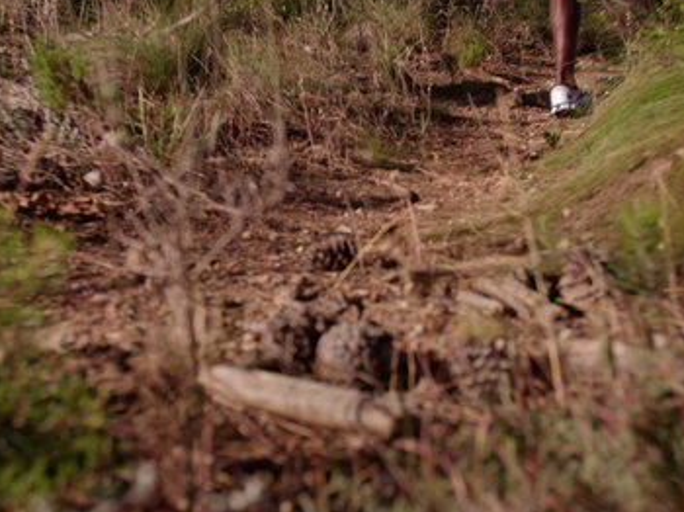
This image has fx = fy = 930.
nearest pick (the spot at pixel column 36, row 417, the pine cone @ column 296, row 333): the spot at pixel column 36, row 417
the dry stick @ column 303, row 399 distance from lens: 104 cm
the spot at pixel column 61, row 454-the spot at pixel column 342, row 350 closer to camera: the spot at pixel column 61, row 454
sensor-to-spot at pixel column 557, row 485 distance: 86 cm
